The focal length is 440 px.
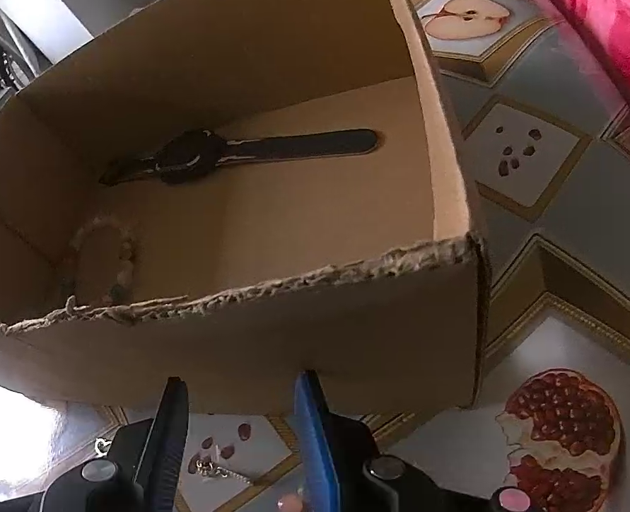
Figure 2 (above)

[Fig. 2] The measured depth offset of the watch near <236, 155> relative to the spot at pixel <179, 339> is 179 mm.
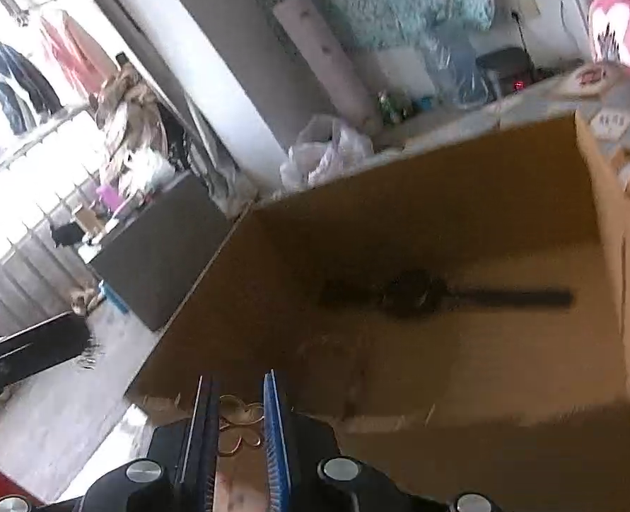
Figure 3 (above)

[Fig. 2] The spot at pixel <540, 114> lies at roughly 211 mm from the camera.
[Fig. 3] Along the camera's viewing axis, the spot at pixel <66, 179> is 2380 mm out.
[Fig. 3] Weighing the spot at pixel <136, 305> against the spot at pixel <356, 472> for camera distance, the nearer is the spot at pixel <356, 472>.
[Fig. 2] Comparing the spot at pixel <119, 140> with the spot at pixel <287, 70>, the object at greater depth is the spot at pixel <119, 140>.
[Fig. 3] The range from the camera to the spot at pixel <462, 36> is 1730 mm.
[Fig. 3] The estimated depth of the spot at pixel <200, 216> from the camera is 1691 mm.
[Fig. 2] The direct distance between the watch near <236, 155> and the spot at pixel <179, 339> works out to 200 mm.
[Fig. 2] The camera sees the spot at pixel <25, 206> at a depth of 276 mm.
